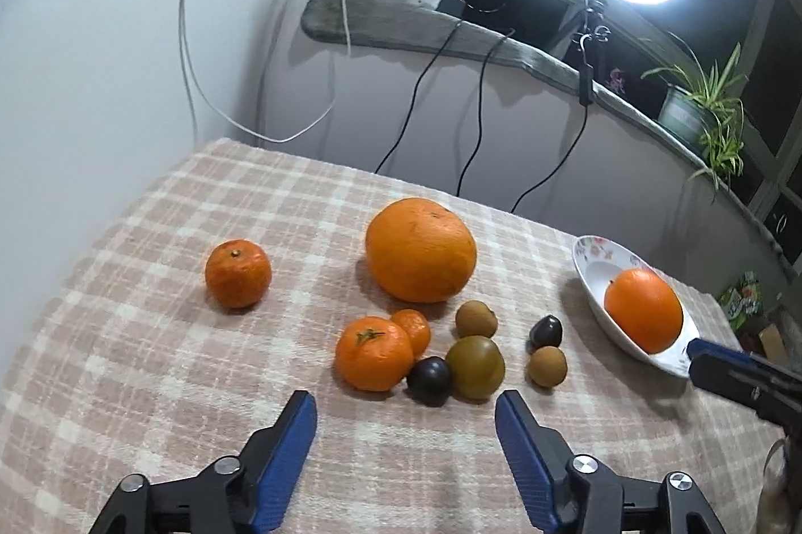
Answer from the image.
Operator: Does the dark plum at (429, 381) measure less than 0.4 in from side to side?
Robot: no
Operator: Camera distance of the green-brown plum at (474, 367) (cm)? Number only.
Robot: 17.6
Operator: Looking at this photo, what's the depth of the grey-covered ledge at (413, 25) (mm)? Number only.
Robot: 355
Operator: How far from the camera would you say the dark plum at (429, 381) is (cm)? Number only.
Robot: 17.1
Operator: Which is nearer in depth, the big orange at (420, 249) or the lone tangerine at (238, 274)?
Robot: lone tangerine
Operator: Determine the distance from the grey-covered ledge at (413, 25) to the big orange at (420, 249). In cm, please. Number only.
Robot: 38.0
